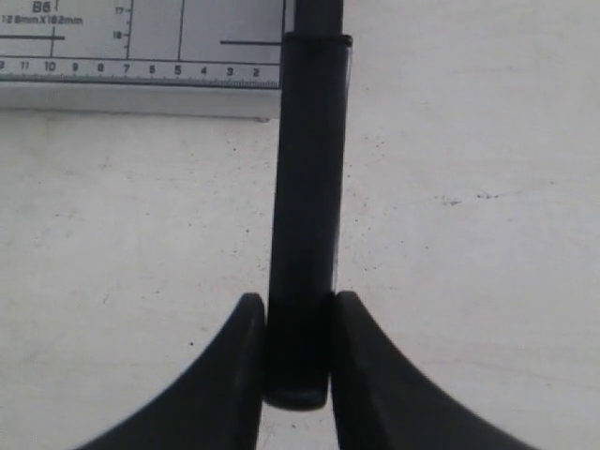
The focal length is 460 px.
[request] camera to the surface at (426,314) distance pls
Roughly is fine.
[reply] 20 cm
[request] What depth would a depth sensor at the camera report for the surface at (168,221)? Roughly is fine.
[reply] 21 cm
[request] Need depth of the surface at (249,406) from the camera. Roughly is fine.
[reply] 7 cm
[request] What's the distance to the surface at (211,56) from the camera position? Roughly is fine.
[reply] 18 cm
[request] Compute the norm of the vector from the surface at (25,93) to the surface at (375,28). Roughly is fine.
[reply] 15 cm
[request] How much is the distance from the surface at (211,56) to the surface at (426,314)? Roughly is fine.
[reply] 14 cm
